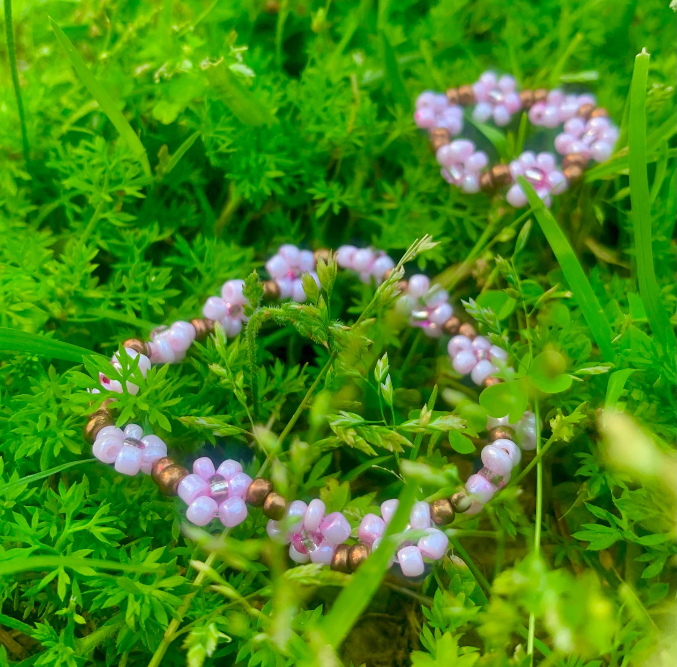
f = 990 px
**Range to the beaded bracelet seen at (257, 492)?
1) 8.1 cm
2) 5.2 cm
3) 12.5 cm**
3

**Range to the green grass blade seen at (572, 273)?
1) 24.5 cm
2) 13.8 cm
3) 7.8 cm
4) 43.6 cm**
2

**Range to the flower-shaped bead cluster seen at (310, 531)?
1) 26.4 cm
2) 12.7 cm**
2

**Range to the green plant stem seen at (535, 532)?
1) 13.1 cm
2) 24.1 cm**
1

